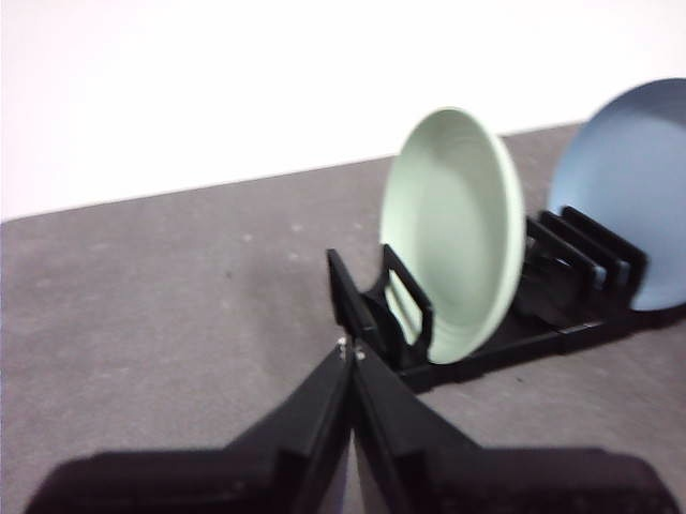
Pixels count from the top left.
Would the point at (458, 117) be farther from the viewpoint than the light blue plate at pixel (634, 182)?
no
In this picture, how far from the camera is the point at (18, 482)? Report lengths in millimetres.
It's roughly 339 mm from the lens.
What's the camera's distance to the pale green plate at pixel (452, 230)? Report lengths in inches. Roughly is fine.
It's roughly 16 in from the lens.
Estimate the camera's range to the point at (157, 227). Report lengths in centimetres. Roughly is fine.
Depth: 66 cm.
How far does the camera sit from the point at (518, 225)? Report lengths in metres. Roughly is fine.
Around 0.30 m.
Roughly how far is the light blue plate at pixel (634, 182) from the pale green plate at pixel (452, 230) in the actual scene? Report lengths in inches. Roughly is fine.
The distance is about 8 in.
